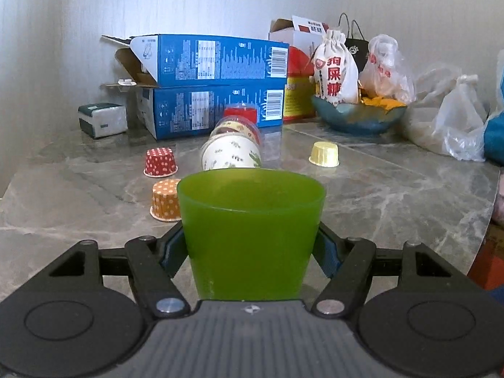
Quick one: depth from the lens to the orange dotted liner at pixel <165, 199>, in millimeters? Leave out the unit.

251

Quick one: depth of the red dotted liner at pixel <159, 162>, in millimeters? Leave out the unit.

350

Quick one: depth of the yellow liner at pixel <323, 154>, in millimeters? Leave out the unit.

398

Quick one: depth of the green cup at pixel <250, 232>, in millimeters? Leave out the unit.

98

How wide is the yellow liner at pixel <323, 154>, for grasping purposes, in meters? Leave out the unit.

0.044

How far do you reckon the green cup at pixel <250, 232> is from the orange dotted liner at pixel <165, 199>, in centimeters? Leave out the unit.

17.3

